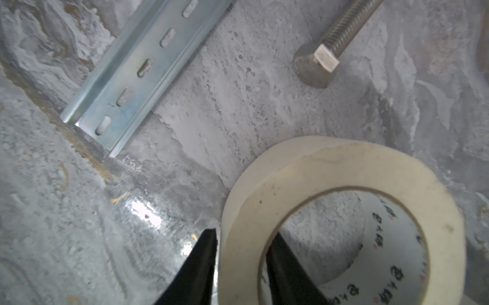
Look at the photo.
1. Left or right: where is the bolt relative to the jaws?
Right.
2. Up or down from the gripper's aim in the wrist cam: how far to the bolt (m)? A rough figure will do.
Up by 0.09 metres.
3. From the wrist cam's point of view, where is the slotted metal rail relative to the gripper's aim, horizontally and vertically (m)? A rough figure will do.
Left by 0.06 metres and up by 0.08 metres.
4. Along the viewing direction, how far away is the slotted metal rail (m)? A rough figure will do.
0.10 metres.
